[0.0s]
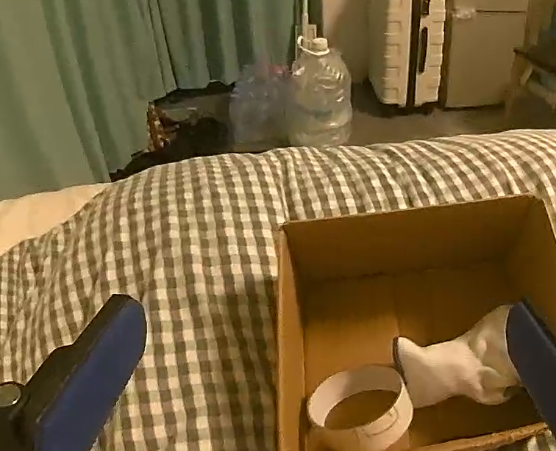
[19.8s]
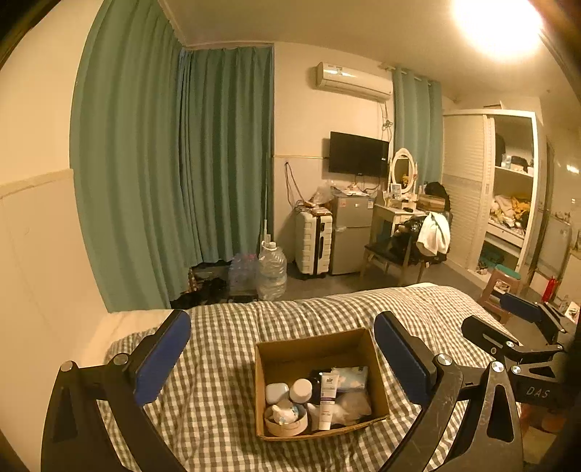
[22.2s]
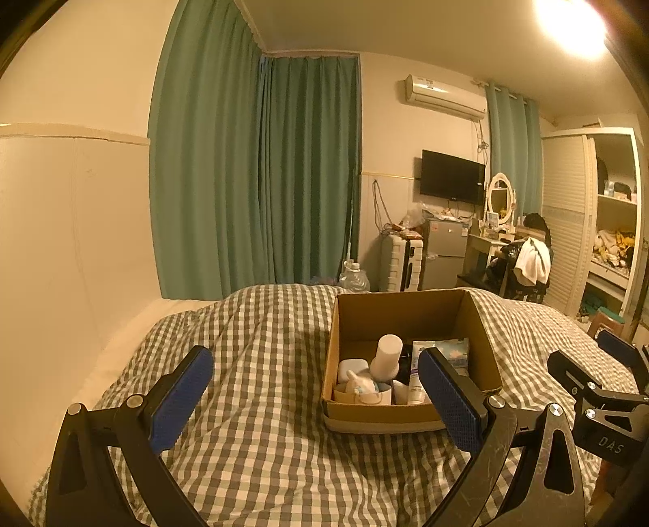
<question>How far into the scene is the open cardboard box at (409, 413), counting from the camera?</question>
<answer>0.227m.</answer>
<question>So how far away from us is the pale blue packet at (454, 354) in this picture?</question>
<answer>0.295m.</answer>
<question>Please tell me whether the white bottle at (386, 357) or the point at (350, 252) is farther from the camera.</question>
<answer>The point at (350, 252).</answer>
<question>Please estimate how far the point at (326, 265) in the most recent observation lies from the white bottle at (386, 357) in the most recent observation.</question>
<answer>2.080m.</answer>
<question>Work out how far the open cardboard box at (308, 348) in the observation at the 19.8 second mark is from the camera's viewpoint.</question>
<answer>0.408m.</answer>
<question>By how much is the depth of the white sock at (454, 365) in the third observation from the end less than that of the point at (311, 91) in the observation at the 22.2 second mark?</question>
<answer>1.543m.</answer>
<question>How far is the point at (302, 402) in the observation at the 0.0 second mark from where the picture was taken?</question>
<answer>0.349m.</answer>
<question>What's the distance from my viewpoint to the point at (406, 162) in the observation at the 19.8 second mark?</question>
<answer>2.188m.</answer>
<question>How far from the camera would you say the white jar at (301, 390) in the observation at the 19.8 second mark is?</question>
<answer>0.325m.</answer>
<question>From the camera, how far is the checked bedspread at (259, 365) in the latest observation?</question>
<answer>0.324m.</answer>
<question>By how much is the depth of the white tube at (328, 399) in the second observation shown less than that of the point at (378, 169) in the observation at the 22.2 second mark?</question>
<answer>1.742m.</answer>
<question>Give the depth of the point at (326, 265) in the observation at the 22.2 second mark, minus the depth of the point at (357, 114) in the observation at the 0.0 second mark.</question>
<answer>0.366m.</answer>
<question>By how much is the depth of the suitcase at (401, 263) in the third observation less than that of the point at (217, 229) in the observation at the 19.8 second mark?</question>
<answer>0.372m.</answer>
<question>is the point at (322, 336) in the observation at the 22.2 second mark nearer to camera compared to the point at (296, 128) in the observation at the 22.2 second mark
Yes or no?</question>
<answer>Yes.</answer>
